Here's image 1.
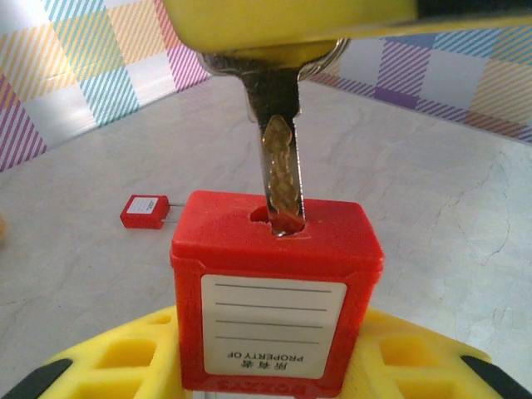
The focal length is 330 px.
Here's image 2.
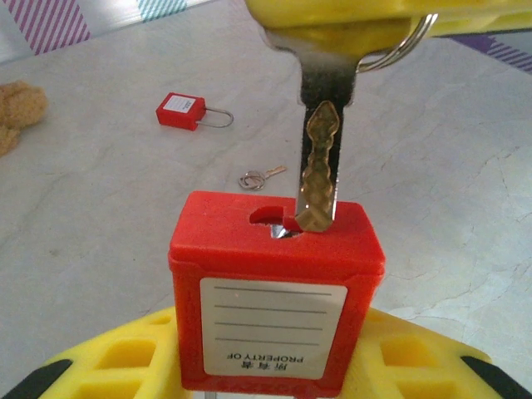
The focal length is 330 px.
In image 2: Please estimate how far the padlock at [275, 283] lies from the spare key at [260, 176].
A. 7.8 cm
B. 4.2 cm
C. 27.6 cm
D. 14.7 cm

C. 27.6 cm

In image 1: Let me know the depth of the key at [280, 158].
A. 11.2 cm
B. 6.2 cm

B. 6.2 cm

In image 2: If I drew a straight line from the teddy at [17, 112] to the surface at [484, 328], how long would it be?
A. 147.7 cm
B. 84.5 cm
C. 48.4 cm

C. 48.4 cm

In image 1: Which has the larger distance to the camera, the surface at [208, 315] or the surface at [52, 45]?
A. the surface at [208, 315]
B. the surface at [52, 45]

B. the surface at [52, 45]

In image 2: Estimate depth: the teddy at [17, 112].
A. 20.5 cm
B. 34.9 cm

B. 34.9 cm

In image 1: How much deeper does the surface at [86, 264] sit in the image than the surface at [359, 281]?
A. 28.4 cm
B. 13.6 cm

A. 28.4 cm

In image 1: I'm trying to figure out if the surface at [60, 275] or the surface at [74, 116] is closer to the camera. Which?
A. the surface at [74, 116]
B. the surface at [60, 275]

B. the surface at [60, 275]

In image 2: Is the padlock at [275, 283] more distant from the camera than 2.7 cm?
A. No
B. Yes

B. Yes

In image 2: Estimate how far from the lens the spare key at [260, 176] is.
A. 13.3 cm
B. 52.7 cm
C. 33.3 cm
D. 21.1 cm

C. 33.3 cm

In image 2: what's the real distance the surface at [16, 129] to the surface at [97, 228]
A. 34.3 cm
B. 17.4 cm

B. 17.4 cm

